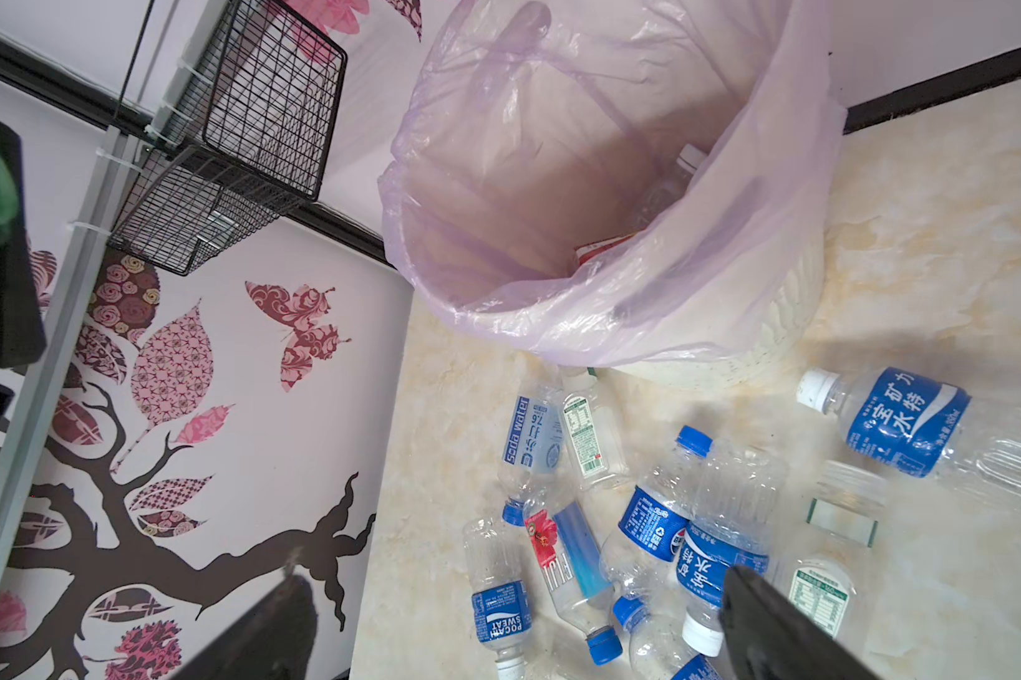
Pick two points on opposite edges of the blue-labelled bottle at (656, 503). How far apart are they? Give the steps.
Actual span ≈ 16.7 cm
Edge pixels: (624, 595), (685, 426)
Apparent span = √((685 - 624)² + (595 - 426)²) = 180 px
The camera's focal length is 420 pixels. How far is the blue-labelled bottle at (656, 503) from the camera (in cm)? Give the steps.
Depth = focal length × actual span / apparent span = 420 × 16.7 / 180 = 39.0 cm
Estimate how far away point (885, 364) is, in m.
0.343
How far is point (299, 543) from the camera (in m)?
0.704
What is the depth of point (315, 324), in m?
0.746
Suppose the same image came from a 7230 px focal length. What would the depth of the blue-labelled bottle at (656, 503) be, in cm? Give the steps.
Depth = focal length × actual span / apparent span = 7230 × 16.7 / 180 = 670.8 cm
